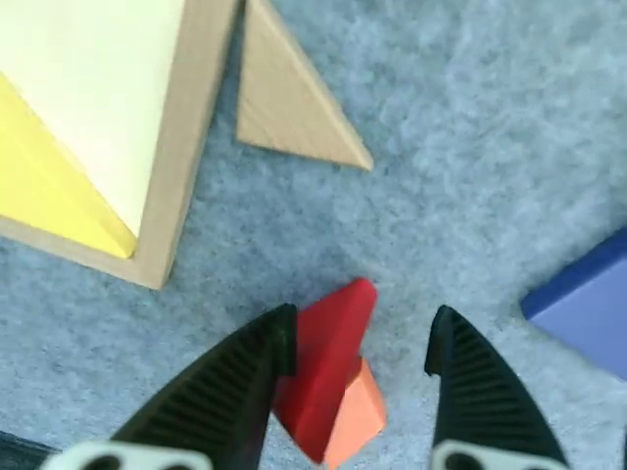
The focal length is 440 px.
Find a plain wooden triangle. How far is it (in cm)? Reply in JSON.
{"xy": [289, 113], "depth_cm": 10.1}
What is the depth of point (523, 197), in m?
0.119
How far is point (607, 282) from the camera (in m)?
0.123
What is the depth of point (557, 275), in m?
0.132
